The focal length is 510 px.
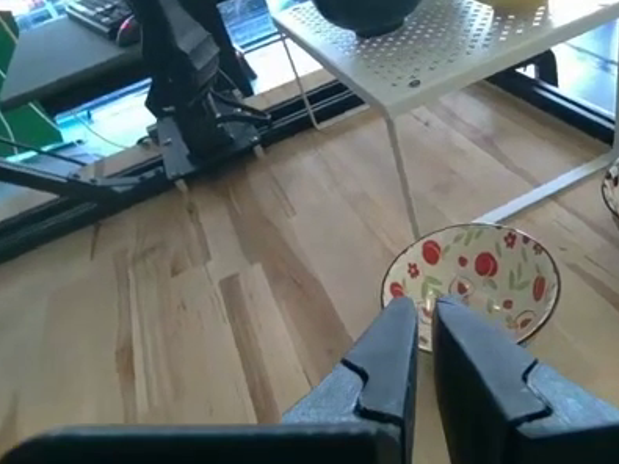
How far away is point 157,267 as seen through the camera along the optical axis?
56.9 centimetres

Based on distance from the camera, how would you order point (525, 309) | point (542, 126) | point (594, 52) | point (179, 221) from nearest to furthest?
point (525, 309), point (542, 126), point (179, 221), point (594, 52)

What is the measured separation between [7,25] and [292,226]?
3.121 metres

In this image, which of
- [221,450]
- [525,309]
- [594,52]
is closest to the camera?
[221,450]

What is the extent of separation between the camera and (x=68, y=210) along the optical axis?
0.696 metres

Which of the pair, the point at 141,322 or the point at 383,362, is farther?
the point at 141,322

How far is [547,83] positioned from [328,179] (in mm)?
288

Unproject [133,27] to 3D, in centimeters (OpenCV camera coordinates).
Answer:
(-35.1, -41.5, 108.3)

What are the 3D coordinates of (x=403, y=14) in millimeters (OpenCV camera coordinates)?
(81, -187, 429)

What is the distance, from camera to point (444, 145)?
1.881ft

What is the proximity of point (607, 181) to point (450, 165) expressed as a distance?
0.192 m

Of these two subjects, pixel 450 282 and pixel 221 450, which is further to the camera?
pixel 450 282

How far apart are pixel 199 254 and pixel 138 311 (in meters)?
0.083

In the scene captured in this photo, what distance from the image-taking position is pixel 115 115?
293.0 cm

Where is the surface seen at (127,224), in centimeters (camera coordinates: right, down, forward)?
(-21.8, -0.9, 65.5)

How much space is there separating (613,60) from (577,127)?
211.8cm

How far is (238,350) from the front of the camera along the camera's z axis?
0.438 metres

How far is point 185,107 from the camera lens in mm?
635

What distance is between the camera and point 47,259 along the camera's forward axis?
0.651 metres

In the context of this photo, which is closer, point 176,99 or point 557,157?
point 557,157

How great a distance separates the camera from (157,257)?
58.2cm

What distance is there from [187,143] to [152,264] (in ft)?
0.604

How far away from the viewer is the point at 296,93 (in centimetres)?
77.1
